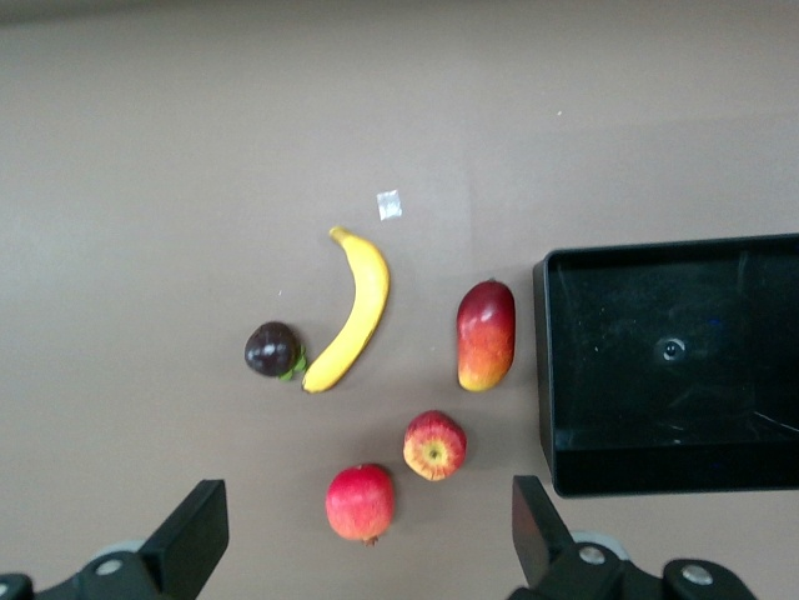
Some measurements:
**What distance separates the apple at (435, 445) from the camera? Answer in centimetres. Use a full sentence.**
Along the camera's viewing axis, the apple at (435, 445) is 51.1 centimetres out.

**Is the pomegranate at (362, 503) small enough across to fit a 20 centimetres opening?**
yes

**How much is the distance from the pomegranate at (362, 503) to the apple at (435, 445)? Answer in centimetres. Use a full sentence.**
The 3D distance between the pomegranate at (362, 503) and the apple at (435, 445) comes to 9.9 centimetres.

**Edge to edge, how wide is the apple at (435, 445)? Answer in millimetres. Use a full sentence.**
For the apple at (435, 445), the width is 69 millimetres.

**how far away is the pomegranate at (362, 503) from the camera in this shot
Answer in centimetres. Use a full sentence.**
The distance between the lens and the pomegranate at (362, 503) is 51.4 centimetres.

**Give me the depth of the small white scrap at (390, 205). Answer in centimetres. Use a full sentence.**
The z-distance from the camera to the small white scrap at (390, 205) is 55.5 centimetres.

